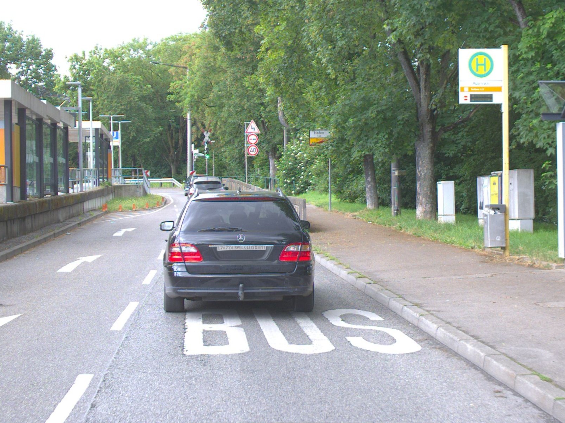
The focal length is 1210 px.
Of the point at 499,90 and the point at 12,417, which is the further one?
the point at 499,90

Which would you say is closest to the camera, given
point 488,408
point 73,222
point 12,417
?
point 12,417

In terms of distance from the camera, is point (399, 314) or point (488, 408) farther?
point (399, 314)

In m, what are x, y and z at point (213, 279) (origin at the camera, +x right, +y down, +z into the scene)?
(-0.75, 0.73, 13.13)

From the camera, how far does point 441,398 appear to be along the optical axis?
906 cm

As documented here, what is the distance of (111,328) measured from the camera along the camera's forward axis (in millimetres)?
12876

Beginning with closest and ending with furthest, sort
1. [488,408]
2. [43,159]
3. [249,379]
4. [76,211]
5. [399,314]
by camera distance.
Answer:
[488,408] → [249,379] → [399,314] → [43,159] → [76,211]

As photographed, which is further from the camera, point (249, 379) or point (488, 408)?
point (249, 379)

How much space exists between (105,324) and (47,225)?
63.9ft

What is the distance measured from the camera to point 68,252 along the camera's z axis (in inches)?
1015

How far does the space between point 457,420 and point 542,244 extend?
14.0 metres

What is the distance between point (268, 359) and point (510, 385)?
231 cm

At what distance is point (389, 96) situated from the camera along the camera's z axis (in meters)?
31.9

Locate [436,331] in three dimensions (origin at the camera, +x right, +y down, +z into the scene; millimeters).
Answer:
(1608, 1251, 12633)

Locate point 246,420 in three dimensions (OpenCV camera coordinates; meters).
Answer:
(-0.24, 1.37, 7.99)

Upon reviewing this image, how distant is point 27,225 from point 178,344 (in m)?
17.9

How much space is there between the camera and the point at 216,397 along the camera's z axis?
8.93m

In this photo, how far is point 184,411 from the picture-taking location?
828 cm

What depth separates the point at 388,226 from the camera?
33.8m

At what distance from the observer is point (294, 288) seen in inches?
515

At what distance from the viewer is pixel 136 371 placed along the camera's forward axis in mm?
10155

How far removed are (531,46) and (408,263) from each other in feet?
15.3

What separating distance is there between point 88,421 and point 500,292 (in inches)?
339
